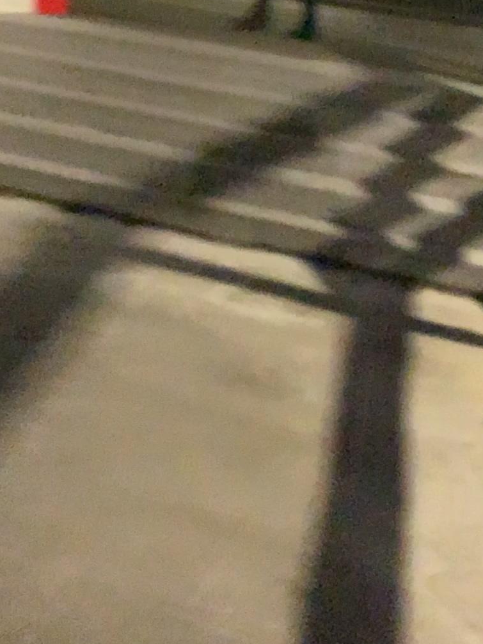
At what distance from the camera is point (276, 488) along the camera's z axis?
299 centimetres

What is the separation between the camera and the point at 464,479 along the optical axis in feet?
10.4

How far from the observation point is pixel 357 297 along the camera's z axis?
193 inches

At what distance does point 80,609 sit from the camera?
7.62 ft

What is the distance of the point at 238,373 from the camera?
3794 mm

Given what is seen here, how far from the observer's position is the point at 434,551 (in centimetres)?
274

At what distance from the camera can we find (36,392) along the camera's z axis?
3410 mm

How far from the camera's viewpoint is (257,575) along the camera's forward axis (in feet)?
8.33

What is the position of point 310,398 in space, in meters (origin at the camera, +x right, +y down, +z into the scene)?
(0.25, 0.27, 3.66)

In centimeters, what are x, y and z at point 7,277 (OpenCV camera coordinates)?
(-102, -19, 454)

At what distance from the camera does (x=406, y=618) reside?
95.9 inches
